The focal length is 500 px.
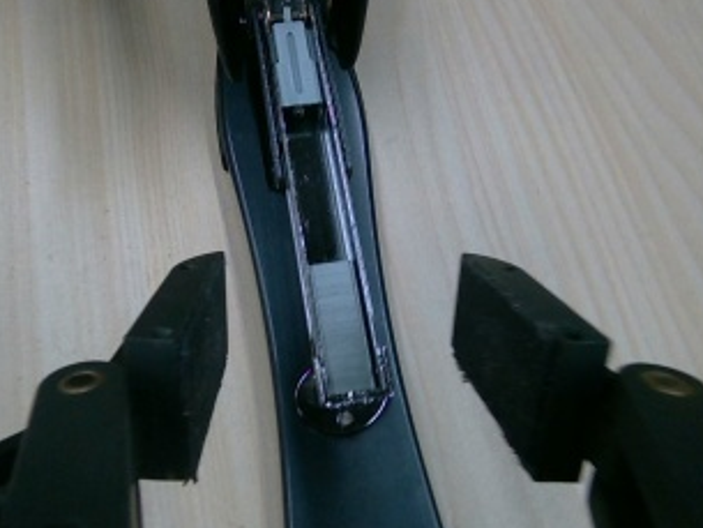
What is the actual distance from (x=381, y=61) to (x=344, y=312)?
0.119 metres

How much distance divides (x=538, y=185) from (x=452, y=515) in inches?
4.71

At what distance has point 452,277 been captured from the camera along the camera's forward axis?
0.595 ft

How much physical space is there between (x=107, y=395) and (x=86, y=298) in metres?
0.115

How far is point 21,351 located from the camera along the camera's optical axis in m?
0.154

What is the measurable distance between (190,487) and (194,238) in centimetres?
8.1

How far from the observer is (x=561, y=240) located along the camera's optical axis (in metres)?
0.191

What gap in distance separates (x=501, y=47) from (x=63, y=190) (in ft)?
0.592

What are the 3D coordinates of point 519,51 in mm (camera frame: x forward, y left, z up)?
(211, -68, 87)

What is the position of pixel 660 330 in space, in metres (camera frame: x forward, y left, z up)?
(0.187, -0.107, -0.023)

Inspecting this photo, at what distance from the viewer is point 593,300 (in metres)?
0.186

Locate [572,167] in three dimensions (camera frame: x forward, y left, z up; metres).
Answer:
(0.200, -0.083, 0.037)

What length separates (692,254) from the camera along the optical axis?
196 millimetres

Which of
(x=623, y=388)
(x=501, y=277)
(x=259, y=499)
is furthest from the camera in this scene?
(x=259, y=499)

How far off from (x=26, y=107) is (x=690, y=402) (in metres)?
0.213

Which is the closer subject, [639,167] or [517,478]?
[517,478]

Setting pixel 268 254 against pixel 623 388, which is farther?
pixel 268 254

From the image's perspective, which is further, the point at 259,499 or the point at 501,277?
the point at 259,499

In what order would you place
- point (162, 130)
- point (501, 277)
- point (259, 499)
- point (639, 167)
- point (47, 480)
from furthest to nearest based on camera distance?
1. point (639, 167)
2. point (162, 130)
3. point (259, 499)
4. point (501, 277)
5. point (47, 480)

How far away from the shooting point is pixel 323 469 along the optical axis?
0.144 meters

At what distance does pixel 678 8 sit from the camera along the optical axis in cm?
22.8

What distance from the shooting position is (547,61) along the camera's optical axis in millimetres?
212

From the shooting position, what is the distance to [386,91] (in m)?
0.198
